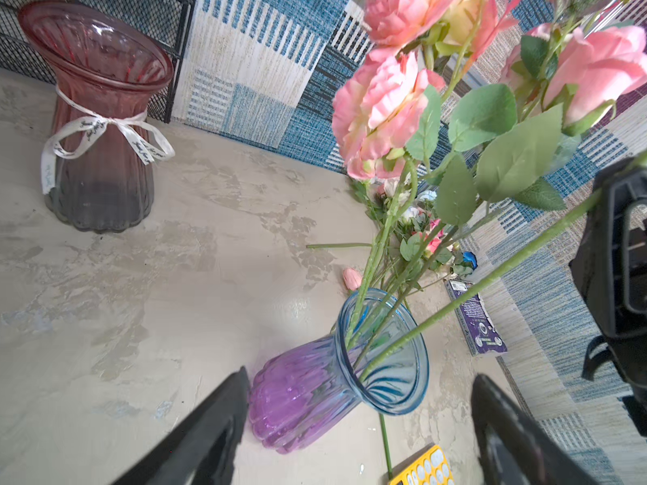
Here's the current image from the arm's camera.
If this photo were flipped top to bottom, which half would the white ribbon at (94, 123) appear in, right or left?
left
If you cut the photo in half but wanted to keep the white ribbon at (94, 123), which half would you keep, right or left?
left
